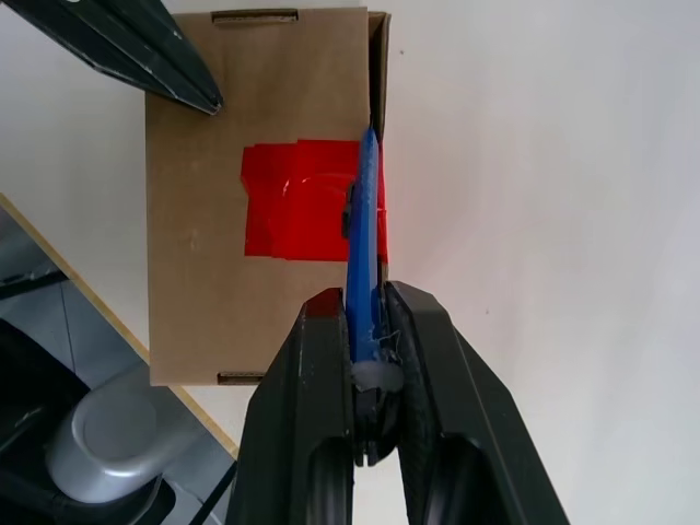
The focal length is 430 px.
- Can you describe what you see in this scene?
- A brown cardboard box with a shiny red patch rests on a white tabletop. My dark gripper holds a long blue tool near the box's edge, and another dark, pointed gripper-like part reaches in from the upper left. Beyond the table's edge at the lower left, there is a tiled floor with some grey and black objects.
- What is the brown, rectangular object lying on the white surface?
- It is a cardboard box.
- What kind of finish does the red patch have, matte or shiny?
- Shiny, with a bright glint
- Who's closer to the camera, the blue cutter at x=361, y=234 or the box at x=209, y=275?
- the blue cutter
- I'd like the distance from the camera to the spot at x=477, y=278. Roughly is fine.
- 0.22 meters
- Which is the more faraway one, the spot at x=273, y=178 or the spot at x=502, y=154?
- the spot at x=502, y=154
